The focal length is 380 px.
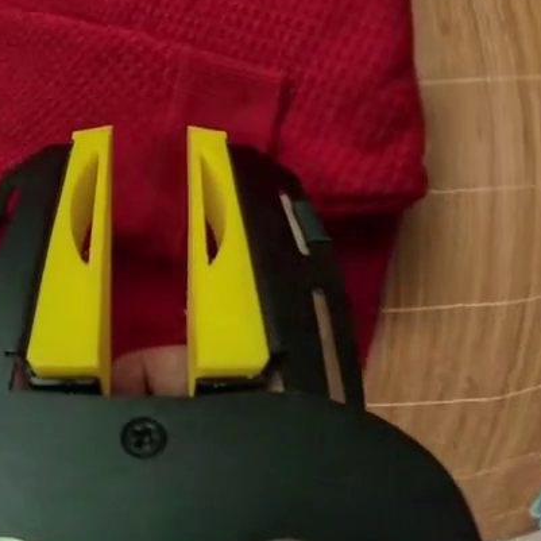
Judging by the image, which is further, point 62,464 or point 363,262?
point 363,262

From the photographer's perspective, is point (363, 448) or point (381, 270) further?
point (381, 270)

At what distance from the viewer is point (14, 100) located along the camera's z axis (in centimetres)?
18.6

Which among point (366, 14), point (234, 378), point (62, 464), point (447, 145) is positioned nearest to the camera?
point (62, 464)

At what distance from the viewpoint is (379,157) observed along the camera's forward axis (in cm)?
17.4

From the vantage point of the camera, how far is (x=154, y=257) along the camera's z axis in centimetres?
21.7

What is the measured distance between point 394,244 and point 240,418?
180mm

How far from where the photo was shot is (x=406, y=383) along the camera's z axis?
0.243 metres

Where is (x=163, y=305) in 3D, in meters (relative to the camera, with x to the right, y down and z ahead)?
(-0.064, 0.023, 0.231)

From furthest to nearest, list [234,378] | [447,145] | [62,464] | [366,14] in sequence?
[447,145], [366,14], [234,378], [62,464]

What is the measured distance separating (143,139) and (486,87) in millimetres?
200

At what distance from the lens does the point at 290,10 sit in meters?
0.162

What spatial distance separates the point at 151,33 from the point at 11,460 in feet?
0.685

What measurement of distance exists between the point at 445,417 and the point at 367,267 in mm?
130

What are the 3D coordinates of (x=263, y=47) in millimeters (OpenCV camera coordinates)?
(2, -112, 172)

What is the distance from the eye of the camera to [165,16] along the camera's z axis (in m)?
0.168

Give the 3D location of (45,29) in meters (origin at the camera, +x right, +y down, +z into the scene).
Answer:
(-0.134, -0.145, 0.167)

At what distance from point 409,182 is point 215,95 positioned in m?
0.106

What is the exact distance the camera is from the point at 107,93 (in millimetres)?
180

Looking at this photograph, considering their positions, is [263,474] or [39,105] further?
[39,105]

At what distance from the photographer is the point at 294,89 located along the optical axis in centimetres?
17.5

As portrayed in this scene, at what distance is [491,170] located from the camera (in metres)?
0.202

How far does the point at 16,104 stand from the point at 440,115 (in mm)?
263
